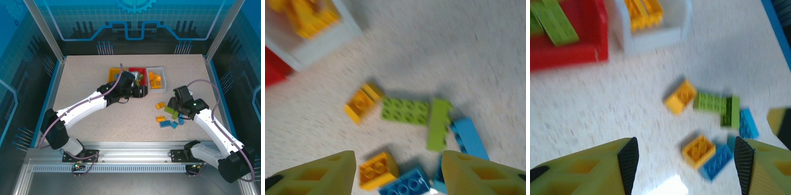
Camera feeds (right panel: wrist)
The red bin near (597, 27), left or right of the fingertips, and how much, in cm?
11.4 cm to the left.
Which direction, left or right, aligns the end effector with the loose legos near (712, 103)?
Right.
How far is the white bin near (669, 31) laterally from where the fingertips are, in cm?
2.9 cm to the left.
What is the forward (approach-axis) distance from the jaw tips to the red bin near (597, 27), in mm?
172 mm.
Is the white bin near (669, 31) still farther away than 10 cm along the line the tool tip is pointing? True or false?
True.
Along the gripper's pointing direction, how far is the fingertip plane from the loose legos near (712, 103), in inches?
8.7 in.
